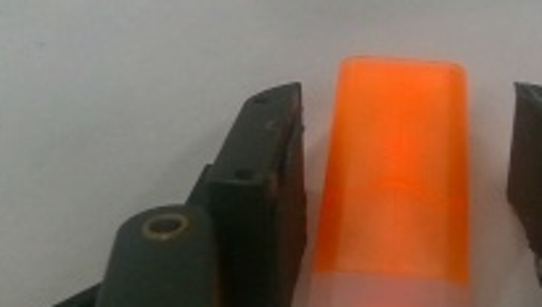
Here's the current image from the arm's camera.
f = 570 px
Q1. distance from camera to the orange highlighter at column 392, row 205 (centimeters)? Number only.
A1. 8.9

Q2. Along the viewing direction, how far away is point column 522, row 191 (centimeters)? Number only.
A2. 9.3

Q3. Depth of point column 429, row 30 from the viewer (centimeters)? Number only.
A3. 12.2

